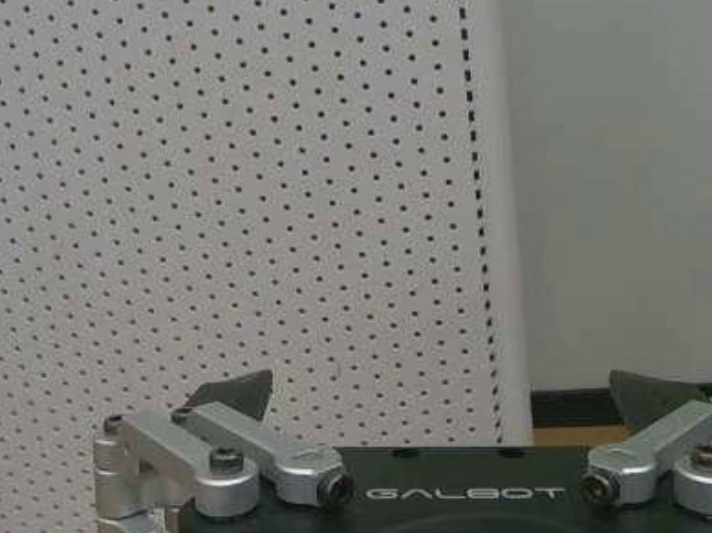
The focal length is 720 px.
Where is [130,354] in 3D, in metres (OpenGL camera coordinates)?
(-0.179, -0.069, -0.593)

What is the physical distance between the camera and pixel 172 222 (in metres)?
0.553

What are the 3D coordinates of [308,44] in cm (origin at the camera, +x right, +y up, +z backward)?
(-3.3, 15.5, -49.6)

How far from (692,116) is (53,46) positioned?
0.803 metres

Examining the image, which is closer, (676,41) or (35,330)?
(35,330)

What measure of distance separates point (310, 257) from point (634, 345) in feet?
2.289

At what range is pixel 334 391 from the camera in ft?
1.869

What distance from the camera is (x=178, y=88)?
1.712ft

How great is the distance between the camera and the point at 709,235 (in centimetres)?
99.0

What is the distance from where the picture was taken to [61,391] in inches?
24.18

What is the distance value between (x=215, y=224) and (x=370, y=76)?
162mm

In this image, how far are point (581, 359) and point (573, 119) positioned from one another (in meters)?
0.364

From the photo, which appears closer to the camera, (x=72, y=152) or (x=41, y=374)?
(x=72, y=152)

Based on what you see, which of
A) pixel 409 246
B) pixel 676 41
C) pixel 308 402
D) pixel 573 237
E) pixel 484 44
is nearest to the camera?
pixel 484 44

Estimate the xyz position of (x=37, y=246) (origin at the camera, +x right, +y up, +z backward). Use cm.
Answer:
(-24.8, 1.6, -57.9)

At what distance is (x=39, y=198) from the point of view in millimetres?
567

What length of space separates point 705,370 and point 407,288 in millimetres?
720

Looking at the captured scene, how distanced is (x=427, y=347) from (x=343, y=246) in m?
0.099

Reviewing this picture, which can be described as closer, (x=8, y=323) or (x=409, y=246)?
(x=409, y=246)

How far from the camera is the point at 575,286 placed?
1049 millimetres

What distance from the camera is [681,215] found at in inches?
38.96

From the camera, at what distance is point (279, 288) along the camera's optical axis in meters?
0.553

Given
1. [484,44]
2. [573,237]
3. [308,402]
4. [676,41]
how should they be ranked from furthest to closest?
[573,237]
[676,41]
[308,402]
[484,44]
